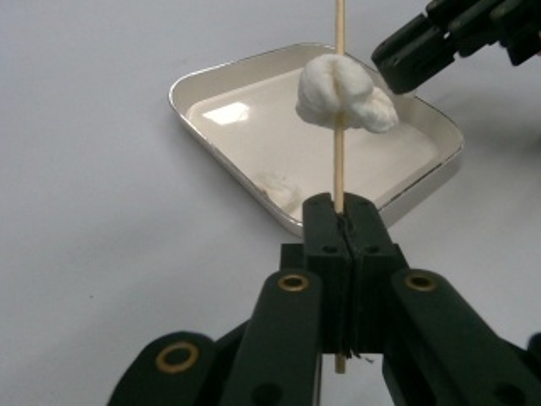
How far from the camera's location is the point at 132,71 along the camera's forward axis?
27.0 cm

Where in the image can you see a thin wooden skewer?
(338, 127)

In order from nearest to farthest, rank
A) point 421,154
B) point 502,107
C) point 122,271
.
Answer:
point 122,271 < point 421,154 < point 502,107

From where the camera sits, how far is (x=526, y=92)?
1.054 ft

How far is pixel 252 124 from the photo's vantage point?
24.3cm

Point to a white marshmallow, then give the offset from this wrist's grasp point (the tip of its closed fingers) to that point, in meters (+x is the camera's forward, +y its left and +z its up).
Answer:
[344, 93], offset (-0.006, -0.003, 0.039)

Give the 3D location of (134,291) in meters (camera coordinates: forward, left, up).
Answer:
(0.161, 0.058, -0.038)

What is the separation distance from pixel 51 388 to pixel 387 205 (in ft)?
0.539

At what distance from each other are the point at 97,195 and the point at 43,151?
4.7cm

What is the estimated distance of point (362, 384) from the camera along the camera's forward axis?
14.3 cm

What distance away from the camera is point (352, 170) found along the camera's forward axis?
8.78 inches

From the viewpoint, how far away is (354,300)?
79mm

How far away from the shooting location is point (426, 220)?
0.670ft

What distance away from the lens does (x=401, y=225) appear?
200 millimetres

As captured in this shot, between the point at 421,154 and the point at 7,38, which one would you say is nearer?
the point at 421,154

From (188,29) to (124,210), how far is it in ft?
0.668

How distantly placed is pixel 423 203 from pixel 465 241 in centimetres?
3.2

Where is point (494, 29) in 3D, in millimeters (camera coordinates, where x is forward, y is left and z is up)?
(183, -117, 91)

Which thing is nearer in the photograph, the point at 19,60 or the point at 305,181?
the point at 305,181
